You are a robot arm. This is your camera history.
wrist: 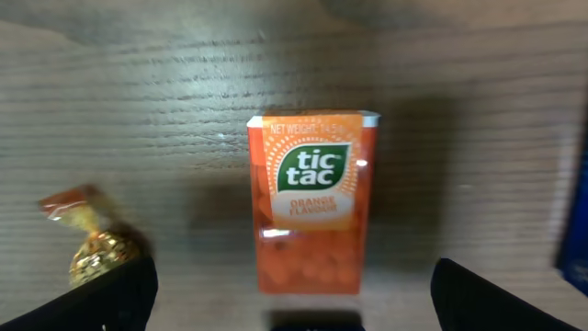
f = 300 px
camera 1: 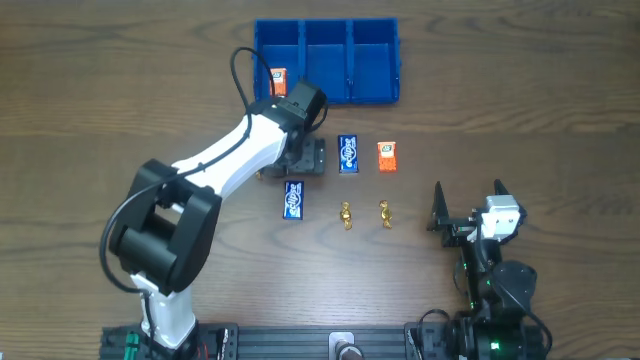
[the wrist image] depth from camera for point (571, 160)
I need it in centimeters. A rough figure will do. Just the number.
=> 10
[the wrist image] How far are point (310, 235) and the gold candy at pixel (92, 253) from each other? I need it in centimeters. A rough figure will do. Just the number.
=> 8
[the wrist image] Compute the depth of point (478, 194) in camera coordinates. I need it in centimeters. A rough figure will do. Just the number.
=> 11
